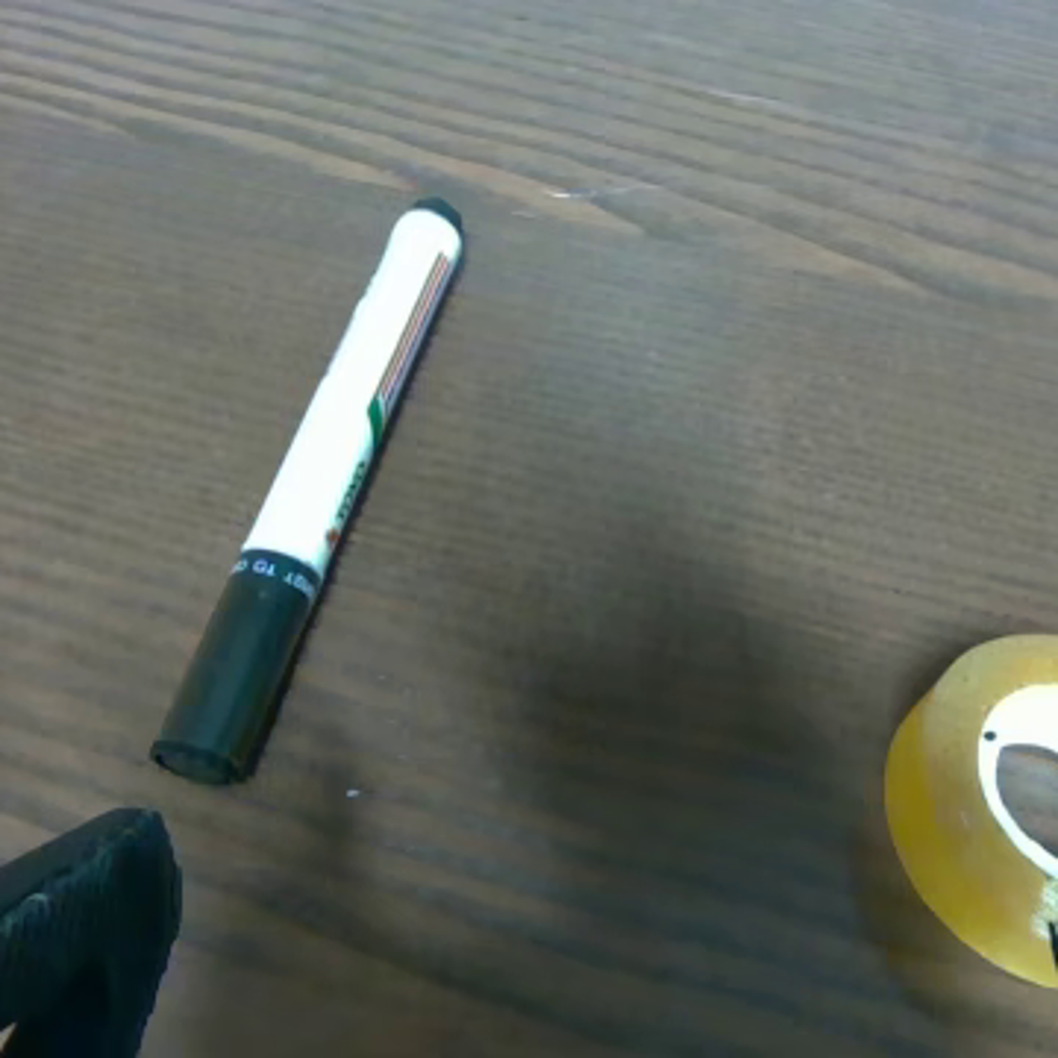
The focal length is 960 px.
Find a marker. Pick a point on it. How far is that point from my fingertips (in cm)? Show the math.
Where the fingertips would meet: at (601, 868), depth ≈ 9.5 cm
Marker: at (230, 692), depth ≈ 16.0 cm
Ahead = object depth - fingertip depth = 16.0 - 9.5 = 6.5 cm
Right of the fingertips ≈ -6.3 cm
Down from the fingertips ≈ -0.7 cm
Straight-line distance = sqrt(ahead^2 + right^2 + down^2) = sqrt(6.5^2 + (-6.3)^2 + (-0.7)^2) = 9.1 cm
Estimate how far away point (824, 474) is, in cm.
20.9
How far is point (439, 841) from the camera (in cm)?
15.9
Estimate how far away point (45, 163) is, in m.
0.240
